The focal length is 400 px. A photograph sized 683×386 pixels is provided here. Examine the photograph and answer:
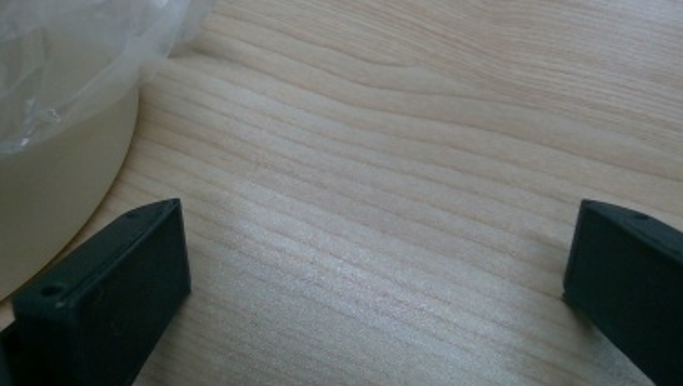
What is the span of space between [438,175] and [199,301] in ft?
0.236

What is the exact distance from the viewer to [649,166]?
113mm

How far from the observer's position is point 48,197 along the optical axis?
0.327 ft

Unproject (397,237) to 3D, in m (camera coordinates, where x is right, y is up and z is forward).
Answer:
(0.015, -0.012, 0.105)

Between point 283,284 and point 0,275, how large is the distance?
7.0 centimetres

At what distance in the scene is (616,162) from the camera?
11.3 cm

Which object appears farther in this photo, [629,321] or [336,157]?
[336,157]

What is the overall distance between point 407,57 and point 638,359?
100 mm

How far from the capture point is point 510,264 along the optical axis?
4.02 inches

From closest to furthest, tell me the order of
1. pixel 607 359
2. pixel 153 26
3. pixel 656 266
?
pixel 656 266 → pixel 607 359 → pixel 153 26

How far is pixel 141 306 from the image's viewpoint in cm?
6.8

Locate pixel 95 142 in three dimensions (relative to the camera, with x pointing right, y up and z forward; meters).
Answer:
(-0.068, 0.014, 0.108)

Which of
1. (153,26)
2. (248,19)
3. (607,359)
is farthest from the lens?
(248,19)

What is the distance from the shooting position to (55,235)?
0.339 feet

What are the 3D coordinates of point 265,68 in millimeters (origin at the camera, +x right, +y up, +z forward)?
(-25, 41, 129)

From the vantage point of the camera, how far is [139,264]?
0.223 feet

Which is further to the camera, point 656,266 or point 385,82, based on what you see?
point 385,82

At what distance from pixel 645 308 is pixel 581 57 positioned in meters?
0.093

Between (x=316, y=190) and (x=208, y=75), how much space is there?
55mm

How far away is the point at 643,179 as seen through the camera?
0.365 feet

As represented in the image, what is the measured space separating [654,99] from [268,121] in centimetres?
11.9

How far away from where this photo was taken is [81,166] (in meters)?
0.105

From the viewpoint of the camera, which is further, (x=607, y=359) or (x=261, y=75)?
(x=261, y=75)
